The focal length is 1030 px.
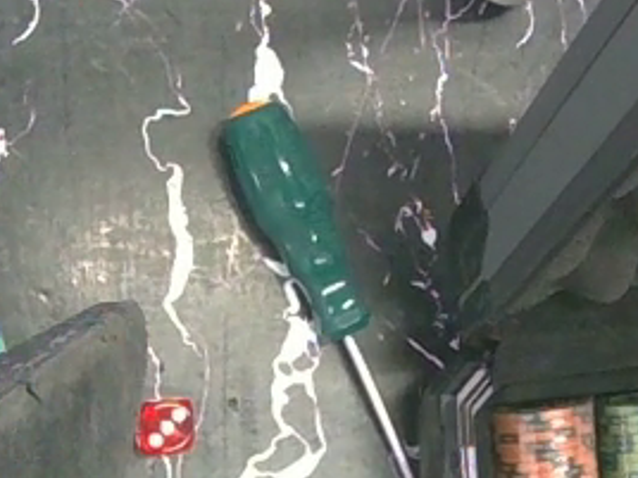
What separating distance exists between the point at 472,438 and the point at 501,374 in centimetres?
2.3

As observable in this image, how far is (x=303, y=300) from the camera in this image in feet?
1.245

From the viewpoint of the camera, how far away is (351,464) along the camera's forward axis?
377 mm

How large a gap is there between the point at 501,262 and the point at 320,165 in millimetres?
111

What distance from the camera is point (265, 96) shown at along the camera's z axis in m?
0.384

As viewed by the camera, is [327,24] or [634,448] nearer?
[634,448]

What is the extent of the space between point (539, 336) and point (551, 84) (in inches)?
4.09

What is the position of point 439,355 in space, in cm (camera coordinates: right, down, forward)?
(4.7, 4.4, 39.0)

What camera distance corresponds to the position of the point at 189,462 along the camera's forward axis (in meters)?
0.365

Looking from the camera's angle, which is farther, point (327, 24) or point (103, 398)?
point (327, 24)

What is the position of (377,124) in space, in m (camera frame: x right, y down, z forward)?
(0.023, -0.044, 0.394)

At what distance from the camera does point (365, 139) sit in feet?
1.286

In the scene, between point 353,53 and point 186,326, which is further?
point 353,53

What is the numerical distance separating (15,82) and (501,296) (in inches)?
7.21

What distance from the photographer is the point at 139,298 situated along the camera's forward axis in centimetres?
36.7

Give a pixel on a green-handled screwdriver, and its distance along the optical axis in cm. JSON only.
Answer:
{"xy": [289, 224], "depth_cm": 36.0}

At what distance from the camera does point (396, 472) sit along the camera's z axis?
0.381m

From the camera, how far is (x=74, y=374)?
5.13 inches
